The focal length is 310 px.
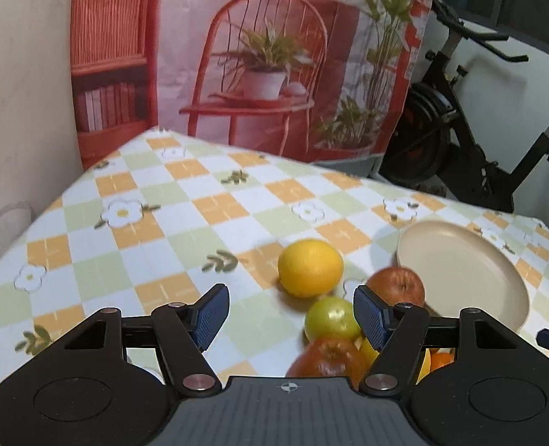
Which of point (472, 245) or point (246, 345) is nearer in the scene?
point (246, 345)

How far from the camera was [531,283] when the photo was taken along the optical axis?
0.343 meters

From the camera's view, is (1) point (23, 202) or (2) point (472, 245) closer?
(2) point (472, 245)

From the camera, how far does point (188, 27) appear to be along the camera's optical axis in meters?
0.624

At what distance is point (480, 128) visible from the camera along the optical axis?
1235 millimetres

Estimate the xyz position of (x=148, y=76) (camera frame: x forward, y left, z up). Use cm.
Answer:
(64.8, 30.9, 35.2)

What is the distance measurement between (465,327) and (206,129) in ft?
2.813

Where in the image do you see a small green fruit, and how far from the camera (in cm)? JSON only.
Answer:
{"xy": [332, 317], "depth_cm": 23.1}

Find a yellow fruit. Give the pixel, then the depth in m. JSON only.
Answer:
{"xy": [310, 268], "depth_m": 0.264}

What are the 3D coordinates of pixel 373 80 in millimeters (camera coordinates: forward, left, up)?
(1055, -374, 545)

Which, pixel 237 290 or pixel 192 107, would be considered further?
pixel 192 107

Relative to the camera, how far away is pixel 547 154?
823mm

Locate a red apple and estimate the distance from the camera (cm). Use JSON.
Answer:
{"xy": [398, 286], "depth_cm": 24.7}

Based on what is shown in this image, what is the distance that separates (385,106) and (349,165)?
298mm

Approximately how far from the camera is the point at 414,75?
1229 millimetres

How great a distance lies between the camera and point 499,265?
1.138ft

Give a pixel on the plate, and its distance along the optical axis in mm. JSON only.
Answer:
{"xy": [462, 269], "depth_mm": 346}

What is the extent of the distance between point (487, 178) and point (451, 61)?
54.8cm

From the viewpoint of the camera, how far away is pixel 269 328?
26.0 cm

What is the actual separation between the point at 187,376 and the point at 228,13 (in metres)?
0.819

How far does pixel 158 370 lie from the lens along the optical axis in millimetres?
209
